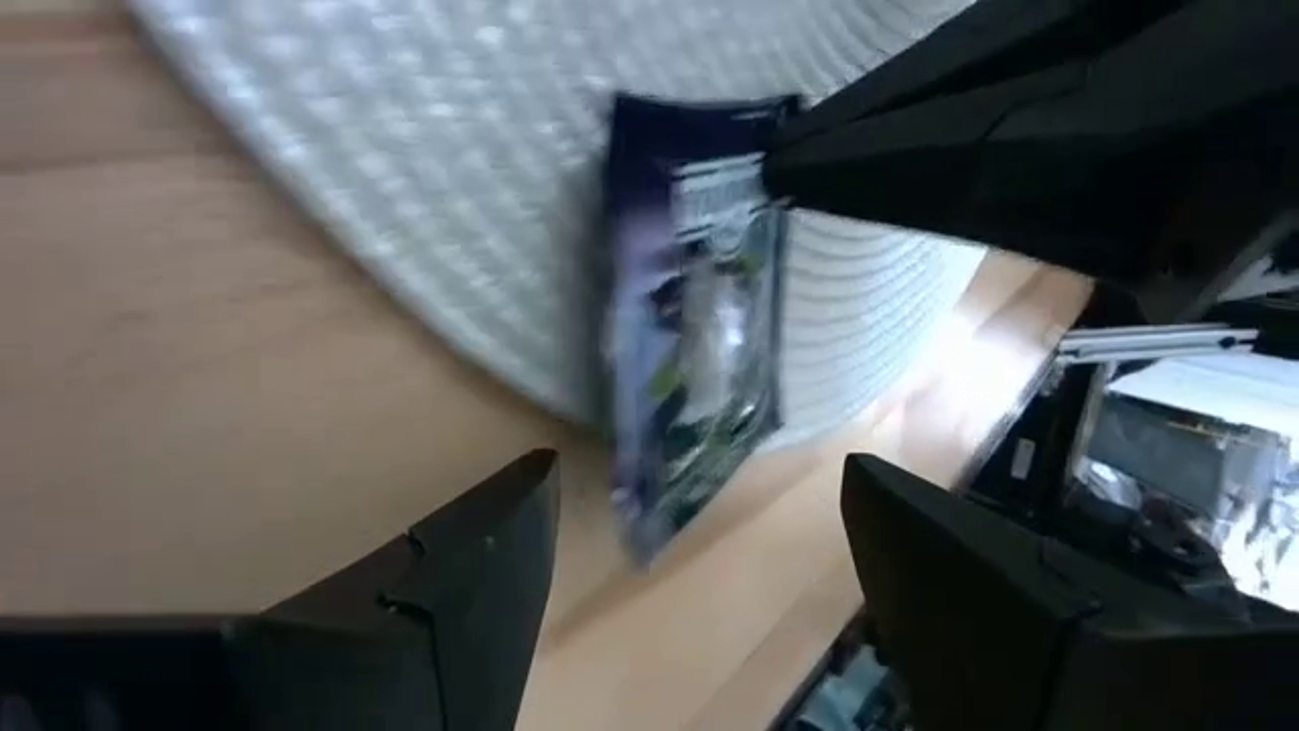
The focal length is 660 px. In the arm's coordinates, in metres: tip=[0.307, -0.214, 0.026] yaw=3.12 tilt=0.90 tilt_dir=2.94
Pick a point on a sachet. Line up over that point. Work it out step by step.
Sachet: pixel (691, 348)
Where the gripper would land: (639, 450)
Error right in the image ≈ 0.017 m
Error up in the image ≈ 0.013 m
Image right, in the arm's axes = (cos(yaw), sin(yaw)) = (cos(3.12), sin(3.12)) = (-1.000, 0.022)
Image up, in the arm's axes = (-sin(yaw), cos(yaw)) = (-0.022, -1.000)
Move = error right × image right + error up × image up = 0.017 × (-1.000, 0.022) + 0.013 × (-0.022, -1.000) = (-0.017, -0.013) m
New position = tip + move = (0.307, -0.214) + (-0.017, -0.013) = (0.290, -0.227) m
Distance to move = √((-0.017)² + (-0.013)²) = 0.021 m
Lined up to begin with (within 0.02 m)? 0.021 ≥ 0.02, so no
